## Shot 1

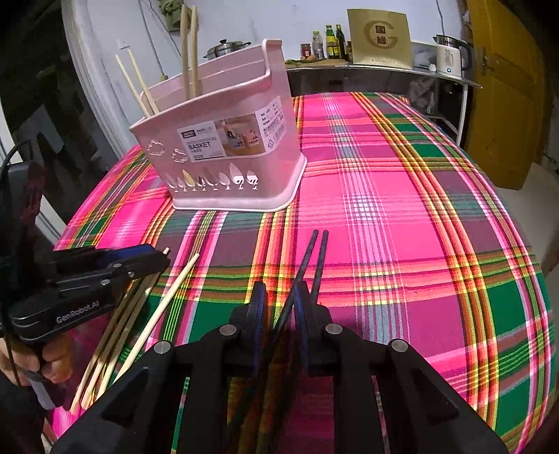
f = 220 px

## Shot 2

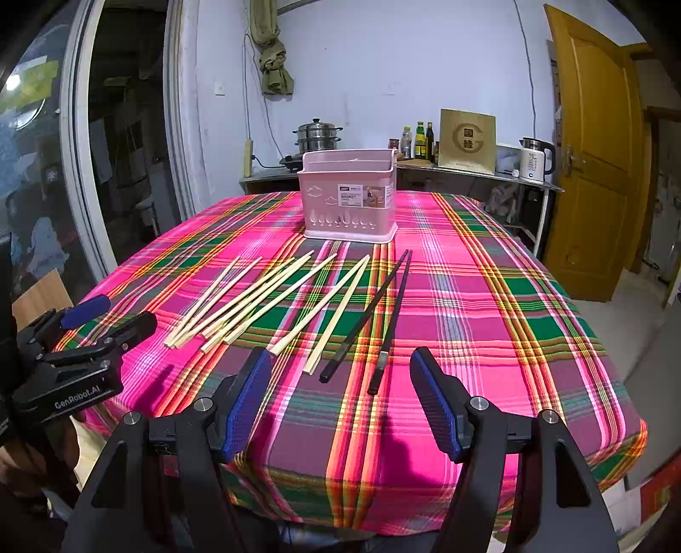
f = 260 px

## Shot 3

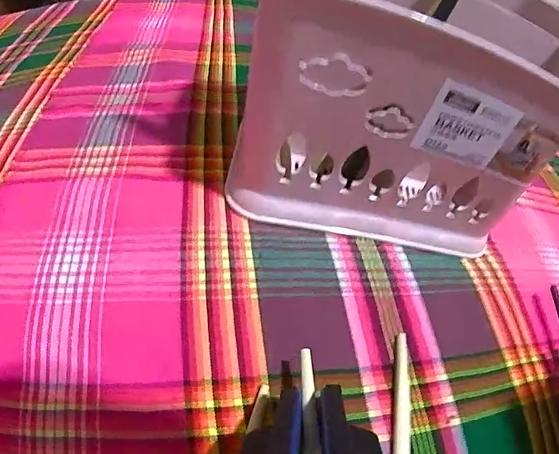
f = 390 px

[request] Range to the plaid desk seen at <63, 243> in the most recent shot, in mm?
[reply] 155 mm
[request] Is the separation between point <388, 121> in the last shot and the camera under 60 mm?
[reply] No
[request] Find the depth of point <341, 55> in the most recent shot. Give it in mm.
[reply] 124 mm
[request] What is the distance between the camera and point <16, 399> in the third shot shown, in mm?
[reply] 107 mm
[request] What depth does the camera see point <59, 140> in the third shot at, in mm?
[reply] 199 mm
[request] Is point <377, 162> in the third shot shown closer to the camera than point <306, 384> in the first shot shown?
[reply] No
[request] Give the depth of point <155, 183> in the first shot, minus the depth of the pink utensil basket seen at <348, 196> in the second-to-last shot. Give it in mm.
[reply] -78 mm
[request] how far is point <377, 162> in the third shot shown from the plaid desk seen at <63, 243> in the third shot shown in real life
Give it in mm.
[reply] 142 mm
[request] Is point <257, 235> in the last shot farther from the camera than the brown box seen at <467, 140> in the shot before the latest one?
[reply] No
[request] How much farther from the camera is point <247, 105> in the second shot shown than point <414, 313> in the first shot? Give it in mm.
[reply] 1151 mm
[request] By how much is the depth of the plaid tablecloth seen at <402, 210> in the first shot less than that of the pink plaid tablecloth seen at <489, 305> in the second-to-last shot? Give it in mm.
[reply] 88 mm
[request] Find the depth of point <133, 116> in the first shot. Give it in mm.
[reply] 850 mm
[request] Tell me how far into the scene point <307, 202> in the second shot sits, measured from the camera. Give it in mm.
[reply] 400 mm
